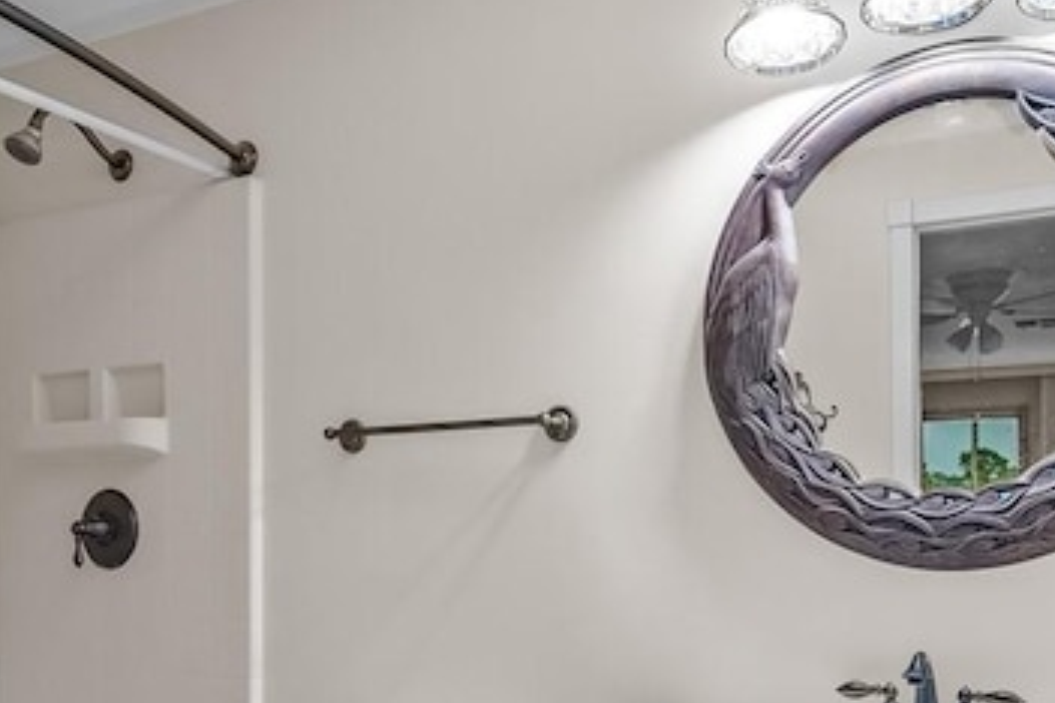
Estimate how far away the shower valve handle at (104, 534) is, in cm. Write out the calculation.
Edge pixels: (105, 488), (105, 570)
Real size: about 18.2 cm
Size in the image = 570 - 488 = 82 px
Focal length: about 1160 px
Distance = focal length * real size / size in the image = 1160 * 18.2 / 82 = 257.5 cm
